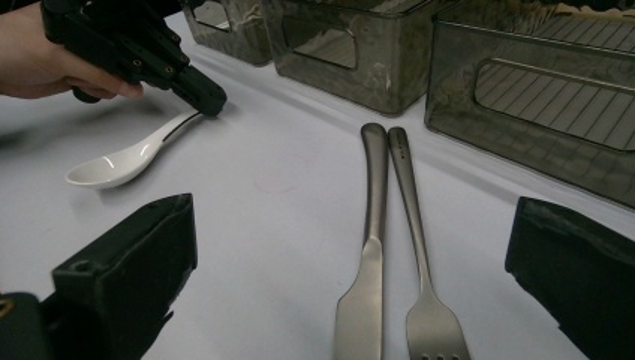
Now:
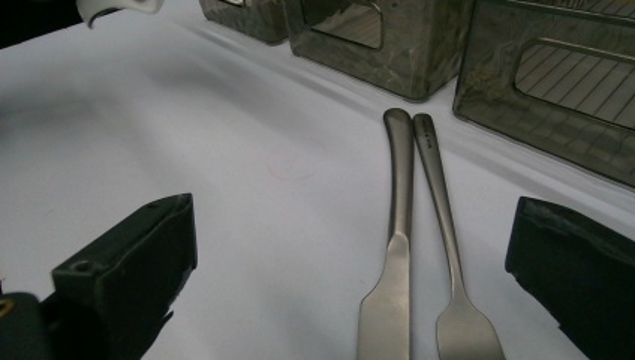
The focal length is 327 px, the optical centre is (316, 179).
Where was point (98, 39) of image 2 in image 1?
hidden
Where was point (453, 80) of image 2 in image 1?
[423, 96]
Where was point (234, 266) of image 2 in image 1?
[222, 273]
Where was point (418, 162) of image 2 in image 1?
[392, 172]
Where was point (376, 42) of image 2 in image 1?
[352, 63]
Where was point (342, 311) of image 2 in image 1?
[321, 310]
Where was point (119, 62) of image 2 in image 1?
hidden
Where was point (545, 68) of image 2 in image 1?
[510, 82]
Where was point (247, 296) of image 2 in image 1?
[234, 300]
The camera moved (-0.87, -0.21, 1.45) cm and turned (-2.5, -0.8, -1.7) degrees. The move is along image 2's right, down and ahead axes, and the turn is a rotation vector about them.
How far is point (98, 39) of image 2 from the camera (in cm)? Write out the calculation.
Match in image 1: hidden, so can't triangulate
Estimated depth ≈ 41.4 cm
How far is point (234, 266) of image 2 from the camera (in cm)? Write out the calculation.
Match in image 1: (222, 273)
Lens distortion: small
Corrected for the turn = (222, 273) rotated by (2.5, 0.8, 1.7) degrees = (225, 255)
Disparity in y = 255 - 266 = -11 px
Pixels from centre = 255 - 179 = 76 px
Depth = (focal length × move down - pixels from centre × move ahead) / disparity = (327 × (-0.21) - 76 × 1.45) / (-11) = (-68.67 - 110.2) / (-11) = -178.87 / (-11) = 16.3 cm
